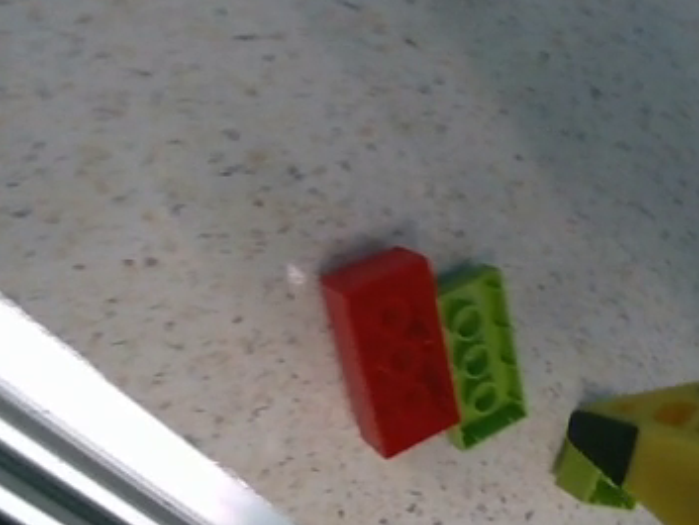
The red lego at 387,347 has a depth from the camera of 10 inches.
The surface at 307,70 has a depth from the camera of 9 inches.
The surface at 28,502 has a depth from the camera of 9 inches.
The surface at 696,343 has a depth from the camera of 14 inches.
